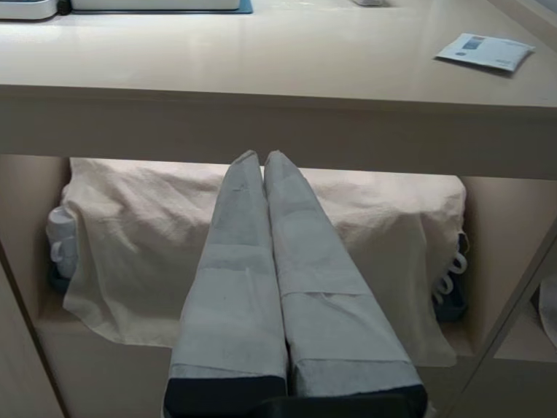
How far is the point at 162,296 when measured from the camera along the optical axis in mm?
873

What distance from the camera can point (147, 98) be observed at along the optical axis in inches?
21.03

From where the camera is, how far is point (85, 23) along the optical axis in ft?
2.265

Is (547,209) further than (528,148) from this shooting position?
Yes

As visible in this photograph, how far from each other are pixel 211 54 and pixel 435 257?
52.5cm

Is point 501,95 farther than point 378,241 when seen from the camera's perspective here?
No

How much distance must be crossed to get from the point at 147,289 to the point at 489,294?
0.602m

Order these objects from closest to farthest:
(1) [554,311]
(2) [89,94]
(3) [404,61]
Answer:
(2) [89,94], (3) [404,61], (1) [554,311]

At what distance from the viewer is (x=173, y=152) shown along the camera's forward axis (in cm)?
58.4

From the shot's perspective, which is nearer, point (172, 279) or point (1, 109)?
point (1, 109)

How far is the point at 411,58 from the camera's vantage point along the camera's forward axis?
0.648m

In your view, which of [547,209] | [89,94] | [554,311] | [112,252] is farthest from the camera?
[554,311]

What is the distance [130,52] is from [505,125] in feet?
1.560

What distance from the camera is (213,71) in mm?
577

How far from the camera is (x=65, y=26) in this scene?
67.5cm

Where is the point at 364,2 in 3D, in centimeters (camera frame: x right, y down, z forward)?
(14.7, -35.9, 83.1)

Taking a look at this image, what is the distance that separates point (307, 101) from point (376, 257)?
0.389 meters

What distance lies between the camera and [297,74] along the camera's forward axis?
0.584m

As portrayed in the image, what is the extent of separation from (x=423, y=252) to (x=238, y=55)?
465 mm

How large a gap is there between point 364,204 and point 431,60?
0.292 metres

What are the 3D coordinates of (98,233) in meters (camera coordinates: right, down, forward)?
(-0.327, 0.044, 0.823)

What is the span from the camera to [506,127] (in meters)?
0.578

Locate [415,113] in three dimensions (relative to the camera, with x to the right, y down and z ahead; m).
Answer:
(0.156, -0.110, 0.561)
